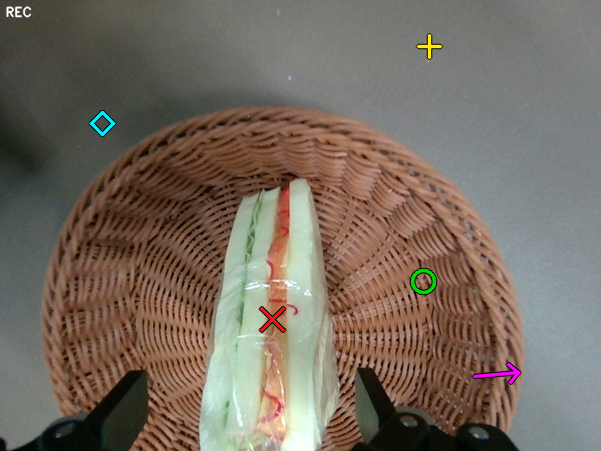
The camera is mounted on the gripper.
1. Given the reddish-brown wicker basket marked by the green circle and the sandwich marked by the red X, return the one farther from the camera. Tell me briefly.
The reddish-brown wicker basket is farther.
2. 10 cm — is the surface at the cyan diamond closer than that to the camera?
No
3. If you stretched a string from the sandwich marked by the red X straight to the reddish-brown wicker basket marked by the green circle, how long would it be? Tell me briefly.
roughly 11.8 cm
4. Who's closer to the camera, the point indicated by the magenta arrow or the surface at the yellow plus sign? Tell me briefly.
The point indicated by the magenta arrow.
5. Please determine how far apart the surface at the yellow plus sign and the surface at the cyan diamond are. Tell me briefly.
About 23.0 cm apart.
